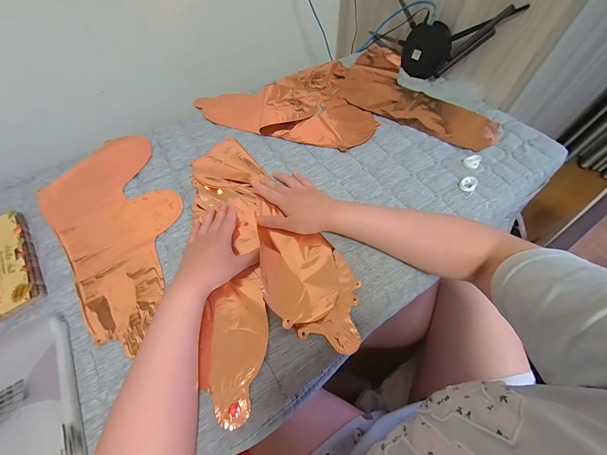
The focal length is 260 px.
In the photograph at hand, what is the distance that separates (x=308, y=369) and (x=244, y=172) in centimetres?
36.3

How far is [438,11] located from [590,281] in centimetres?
64.8

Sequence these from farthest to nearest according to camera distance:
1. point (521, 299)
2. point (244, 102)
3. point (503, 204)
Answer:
point (244, 102) → point (503, 204) → point (521, 299)

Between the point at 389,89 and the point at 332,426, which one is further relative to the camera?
the point at 389,89

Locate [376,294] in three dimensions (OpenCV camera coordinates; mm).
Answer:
(109, 101, 385)

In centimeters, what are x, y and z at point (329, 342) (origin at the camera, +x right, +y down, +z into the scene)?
(3.6, 15.9, 35.6)

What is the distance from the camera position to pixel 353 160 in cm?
52.2

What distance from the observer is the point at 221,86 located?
874 millimetres

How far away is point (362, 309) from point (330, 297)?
5.2 cm

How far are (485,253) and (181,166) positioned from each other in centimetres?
54.3

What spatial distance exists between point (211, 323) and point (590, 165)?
2126mm

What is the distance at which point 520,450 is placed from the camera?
200mm

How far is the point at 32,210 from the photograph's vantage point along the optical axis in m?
0.48

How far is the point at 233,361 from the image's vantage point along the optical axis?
0.34m

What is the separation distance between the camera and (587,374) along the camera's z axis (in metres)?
0.20

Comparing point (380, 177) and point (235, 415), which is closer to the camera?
point (235, 415)

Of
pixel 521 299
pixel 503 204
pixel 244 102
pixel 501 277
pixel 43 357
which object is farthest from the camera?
pixel 244 102

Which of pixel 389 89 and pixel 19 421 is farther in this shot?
pixel 389 89

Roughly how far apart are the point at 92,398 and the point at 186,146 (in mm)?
446

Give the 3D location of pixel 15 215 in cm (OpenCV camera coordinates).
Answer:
(-50.8, -2.0, 45.6)

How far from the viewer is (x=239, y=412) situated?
31.7 centimetres

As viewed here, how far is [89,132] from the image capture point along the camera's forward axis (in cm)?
90.0

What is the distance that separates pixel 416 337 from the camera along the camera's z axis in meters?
0.59
